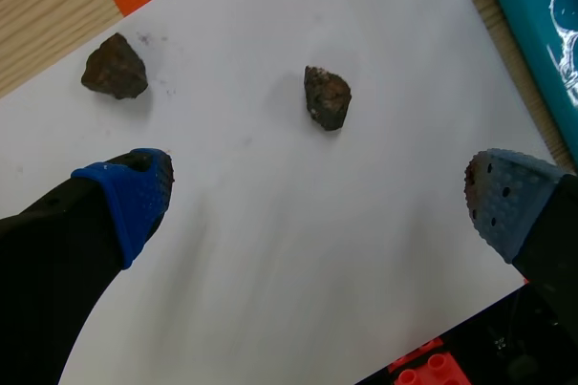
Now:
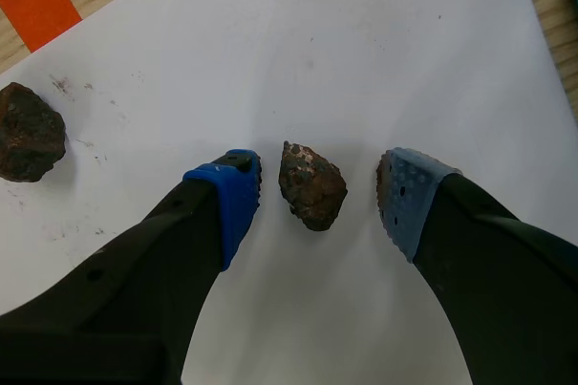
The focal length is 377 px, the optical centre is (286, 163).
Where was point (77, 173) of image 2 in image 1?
[153, 104]
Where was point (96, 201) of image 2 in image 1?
[166, 125]
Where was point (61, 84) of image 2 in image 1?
[145, 38]
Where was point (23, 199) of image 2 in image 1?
[110, 127]
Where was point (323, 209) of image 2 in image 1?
[337, 103]
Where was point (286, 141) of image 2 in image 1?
[307, 66]
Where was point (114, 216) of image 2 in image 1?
[179, 136]
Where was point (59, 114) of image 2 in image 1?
[142, 60]
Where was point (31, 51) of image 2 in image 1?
[124, 15]
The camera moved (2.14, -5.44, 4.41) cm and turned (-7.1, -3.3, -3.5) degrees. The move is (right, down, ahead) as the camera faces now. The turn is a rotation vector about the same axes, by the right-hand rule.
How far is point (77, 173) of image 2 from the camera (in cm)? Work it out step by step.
Same point in image 1: (153, 104)
Lens distortion: small
Corrected for the turn = (153, 104) rotated by (7.1, 3.3, 3.5) degrees = (179, 49)
Parallax in y = 49 − 173 = -124 px
Pixels from centre = 49 − 163 = -114 px
Depth = (focal length × move down − pixels from centre × move ahead) ÷ parallax = (377 × (-5.44) − (-114) × 4.41) ÷ (-124) = (-2050.88 − (-502.74)) ÷ (-124) = -1548.14 ÷ (-124) = 12.5 cm
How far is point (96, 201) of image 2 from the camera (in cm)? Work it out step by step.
Same point in image 1: (166, 125)
Lens distortion: small
Corrected for the turn = (166, 125) rotated by (7.1, 3.3, 3.5) degrees = (191, 71)
Parallax in y = 71 − 201 = -130 px
Pixels from centre = 71 − 163 = -92 px
Depth = (focal length × move down − pixels from centre × move ahead) ÷ parallax = (377 × (-5.44) − (-92) × 4.41) ÷ (-130) = (-2050.88 − (-405.72)) ÷ (-130) = -1645.16 ÷ (-130) = 12.7 cm
